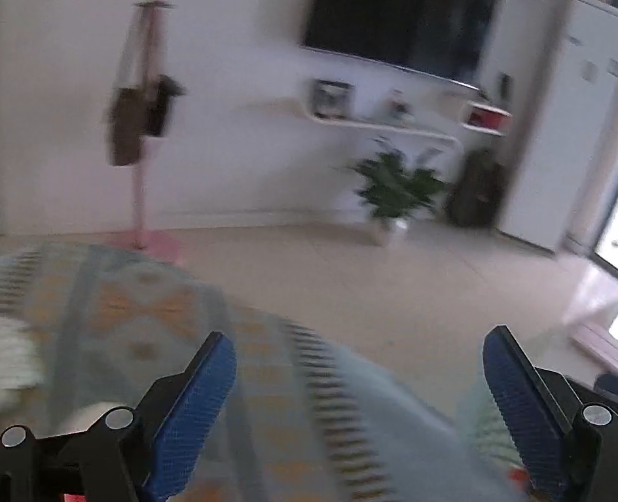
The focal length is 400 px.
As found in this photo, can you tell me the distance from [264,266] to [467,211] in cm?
141.8

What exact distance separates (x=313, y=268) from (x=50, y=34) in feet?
5.097

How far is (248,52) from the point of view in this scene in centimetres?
155.9

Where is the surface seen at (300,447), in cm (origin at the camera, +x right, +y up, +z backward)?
(-0.9, -13.3, -25.1)

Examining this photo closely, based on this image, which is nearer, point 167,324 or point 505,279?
point 167,324

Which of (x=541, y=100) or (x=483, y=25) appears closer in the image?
(x=483, y=25)

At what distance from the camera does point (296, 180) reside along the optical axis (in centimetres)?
198.7

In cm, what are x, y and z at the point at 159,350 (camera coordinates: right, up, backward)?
(-11.9, -7.8, -29.6)

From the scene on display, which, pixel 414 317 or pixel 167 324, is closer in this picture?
pixel 167 324

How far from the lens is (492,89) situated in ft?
7.021

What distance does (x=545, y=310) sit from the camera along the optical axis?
70.29 inches

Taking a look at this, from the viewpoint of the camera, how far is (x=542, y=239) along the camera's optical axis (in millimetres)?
2362

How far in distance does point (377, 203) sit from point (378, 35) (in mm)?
814

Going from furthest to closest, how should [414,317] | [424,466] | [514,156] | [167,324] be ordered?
1. [514,156]
2. [414,317]
3. [167,324]
4. [424,466]

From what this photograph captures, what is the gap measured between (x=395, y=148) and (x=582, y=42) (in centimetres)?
136.4

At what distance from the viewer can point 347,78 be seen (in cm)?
178.4

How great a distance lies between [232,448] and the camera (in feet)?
0.792

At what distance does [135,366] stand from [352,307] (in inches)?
54.15

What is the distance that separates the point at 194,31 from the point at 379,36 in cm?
84.6

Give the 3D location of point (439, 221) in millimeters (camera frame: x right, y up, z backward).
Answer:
(838, 188, -2497)

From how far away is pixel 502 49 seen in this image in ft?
6.548

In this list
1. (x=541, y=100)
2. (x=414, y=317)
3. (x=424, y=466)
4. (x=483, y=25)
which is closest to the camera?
(x=424, y=466)

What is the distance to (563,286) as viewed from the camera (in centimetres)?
202.9
